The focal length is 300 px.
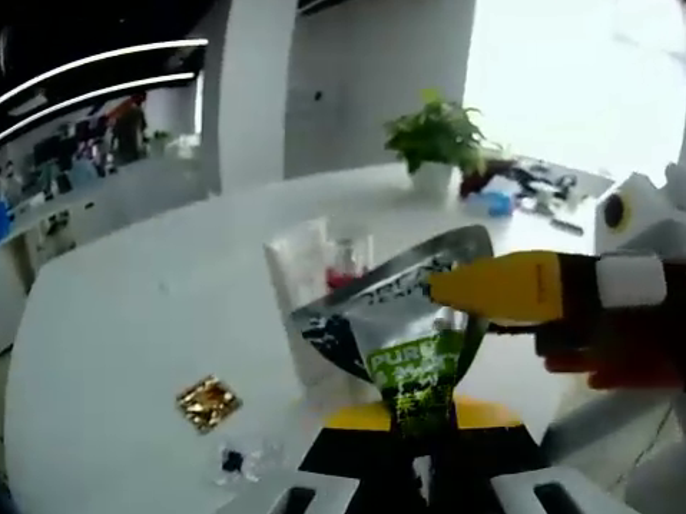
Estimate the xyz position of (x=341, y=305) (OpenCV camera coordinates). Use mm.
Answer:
(-1, 23, 144)

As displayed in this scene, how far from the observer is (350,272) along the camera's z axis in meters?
0.27

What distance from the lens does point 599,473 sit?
153mm

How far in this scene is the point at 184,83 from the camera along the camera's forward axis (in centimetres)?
423.0

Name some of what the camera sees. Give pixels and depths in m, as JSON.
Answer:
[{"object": "silver-green tube", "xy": [406, 331], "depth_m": 0.118}]

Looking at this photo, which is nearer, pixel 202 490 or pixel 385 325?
pixel 385 325

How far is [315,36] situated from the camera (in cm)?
267.8

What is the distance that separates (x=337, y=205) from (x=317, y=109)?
98.90 inches

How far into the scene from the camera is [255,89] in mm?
2376

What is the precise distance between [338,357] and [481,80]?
2.40 m

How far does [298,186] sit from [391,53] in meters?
1.98

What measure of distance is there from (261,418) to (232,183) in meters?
2.70

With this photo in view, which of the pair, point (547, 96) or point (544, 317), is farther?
point (547, 96)

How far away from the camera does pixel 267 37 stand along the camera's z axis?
2.17 metres

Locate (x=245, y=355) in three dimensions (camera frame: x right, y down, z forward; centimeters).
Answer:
(-12.8, 12.0, 35.7)

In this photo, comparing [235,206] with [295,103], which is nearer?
[235,206]

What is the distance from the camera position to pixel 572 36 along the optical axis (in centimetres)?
120.2

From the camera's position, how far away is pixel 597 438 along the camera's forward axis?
16.9cm
